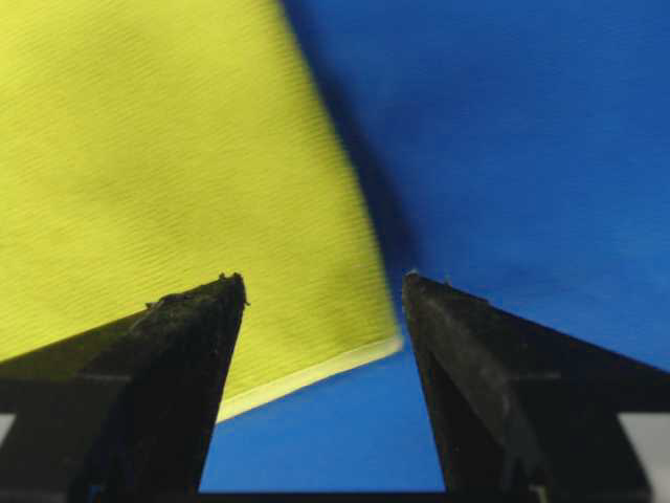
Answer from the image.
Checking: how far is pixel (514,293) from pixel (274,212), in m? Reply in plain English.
Measured point to point, pixel (514,293) and pixel (274,212) are 0.081 meters apart.
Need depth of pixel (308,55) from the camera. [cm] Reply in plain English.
The camera is separated from pixel (308,55) by 21.7 centimeters.
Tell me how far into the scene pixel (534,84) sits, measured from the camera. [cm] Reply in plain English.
The camera is separated from pixel (534,84) by 20.9 centimeters.
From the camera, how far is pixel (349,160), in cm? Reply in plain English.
Pixel (349,160) is at a depth of 21.8 centimeters.
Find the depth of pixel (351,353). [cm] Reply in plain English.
The range from the camera to pixel (351,353) is 21.2 centimeters.
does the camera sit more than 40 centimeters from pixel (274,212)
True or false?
false
